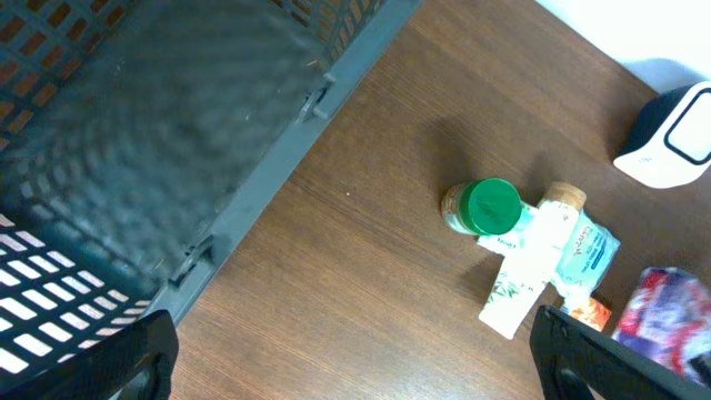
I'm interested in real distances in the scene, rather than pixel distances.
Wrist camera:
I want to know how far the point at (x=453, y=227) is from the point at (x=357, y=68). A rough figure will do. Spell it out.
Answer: Thirty-two centimetres.
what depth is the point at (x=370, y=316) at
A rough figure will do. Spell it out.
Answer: Forty-six centimetres.
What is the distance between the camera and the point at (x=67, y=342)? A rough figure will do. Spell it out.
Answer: Twenty-seven centimetres.
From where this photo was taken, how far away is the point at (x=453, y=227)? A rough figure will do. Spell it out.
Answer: Forty-six centimetres.
